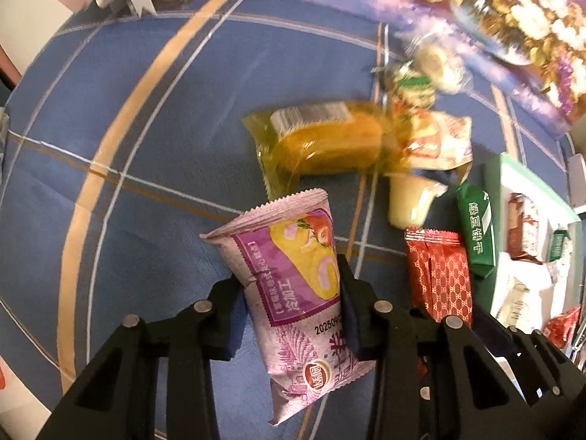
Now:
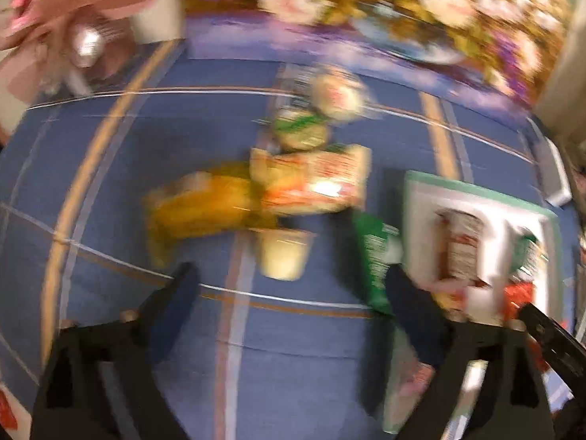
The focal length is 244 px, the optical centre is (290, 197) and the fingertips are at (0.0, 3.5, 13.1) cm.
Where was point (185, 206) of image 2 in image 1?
[329, 135]
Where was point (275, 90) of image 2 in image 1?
[378, 46]
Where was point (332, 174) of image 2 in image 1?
[458, 137]
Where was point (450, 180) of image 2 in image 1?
[524, 169]
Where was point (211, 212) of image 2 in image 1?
[358, 148]
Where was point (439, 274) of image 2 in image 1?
[511, 248]
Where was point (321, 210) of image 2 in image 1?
[438, 169]
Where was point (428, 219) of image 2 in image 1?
[505, 198]
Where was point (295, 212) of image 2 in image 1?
[423, 164]
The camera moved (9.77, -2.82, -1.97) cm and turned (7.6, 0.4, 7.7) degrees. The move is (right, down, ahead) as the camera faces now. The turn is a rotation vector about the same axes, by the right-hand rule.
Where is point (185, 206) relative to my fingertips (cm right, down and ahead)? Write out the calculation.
In image 1: (329, 135)
Lens distortion: small
With the camera's turn undone = (329, 135) rotated by (-7.6, -0.4, -7.7) degrees = (320, 164)
Disparity in x = 320 - 185 = 135 px
Pixels from centre = 320 - 290 = 30 px
Depth = (focal length * move right - pixels from centre * move ahead) / disparity = (244 * 9.77 - 30 * (-1.97)) / 135 = (2383.88 - (-59.1)) / 135 = 2442.98 / 135 = 18.1 cm
Right of the camera ~ -8.3 cm
Down from the camera ~ 0.6 cm
Offset = (right, down, depth) - fingertips = (-8.3, 0.6, 18.1) - (0.0, 3.5, 13.1) = (-8.3, -2.9, 5.0) cm
If I closed now, would that point be between the fingertips? no
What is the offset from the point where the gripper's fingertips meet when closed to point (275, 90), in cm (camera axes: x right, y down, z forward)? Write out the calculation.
In image 1: (378, 46)
Lens distortion: too large to triangulate
Depth ~ 28.3 cm
Right of the camera ~ -1.8 cm
Down from the camera ~ -13.3 cm
Offset = (right, down, depth) - fingertips = (-1.8, -13.3, 28.3) - (0.0, 3.5, 13.1) = (-1.8, -16.8, 15.2) cm
If I closed now, would that point be between the fingertips? no
